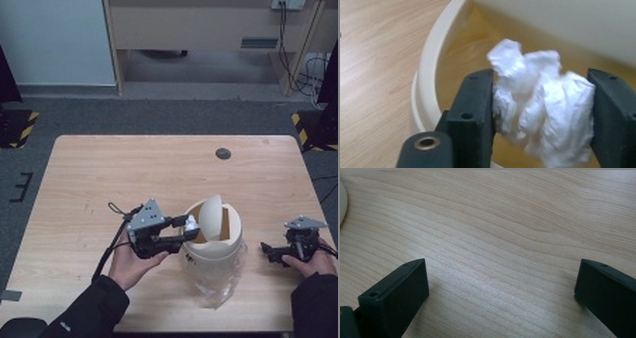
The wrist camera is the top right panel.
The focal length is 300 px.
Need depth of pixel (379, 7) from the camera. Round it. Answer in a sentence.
The z-distance from the camera to pixel (379, 7) is 20 inches.

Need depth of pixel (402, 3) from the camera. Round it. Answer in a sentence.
The z-distance from the camera to pixel (402, 3) is 21 inches.

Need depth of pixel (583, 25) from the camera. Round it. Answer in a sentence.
The z-distance from the camera to pixel (583, 25) is 4 inches.

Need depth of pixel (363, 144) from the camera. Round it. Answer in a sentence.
The z-distance from the camera to pixel (363, 144) is 11 inches.

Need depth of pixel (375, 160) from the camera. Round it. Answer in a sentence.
The z-distance from the camera to pixel (375, 160) is 11 inches.

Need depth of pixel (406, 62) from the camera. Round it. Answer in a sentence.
The z-distance from the camera to pixel (406, 62) is 15 inches.

